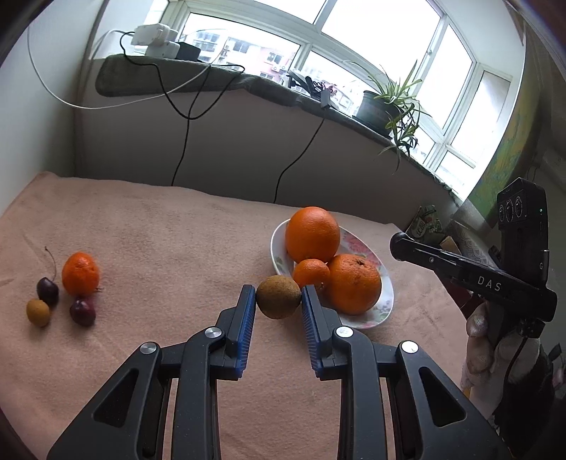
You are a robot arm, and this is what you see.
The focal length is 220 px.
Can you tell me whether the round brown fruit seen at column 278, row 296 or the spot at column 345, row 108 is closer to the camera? Should be the round brown fruit seen at column 278, row 296.
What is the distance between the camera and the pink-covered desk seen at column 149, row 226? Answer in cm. Looks like 22.3 centimetres.
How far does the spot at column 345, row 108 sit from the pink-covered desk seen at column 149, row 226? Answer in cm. Just about 129.8 centimetres.
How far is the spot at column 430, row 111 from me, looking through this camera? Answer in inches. Estimated at 50.5 inches.
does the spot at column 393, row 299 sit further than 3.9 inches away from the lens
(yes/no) yes
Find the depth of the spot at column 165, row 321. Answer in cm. I'd estimate 15.7 centimetres.
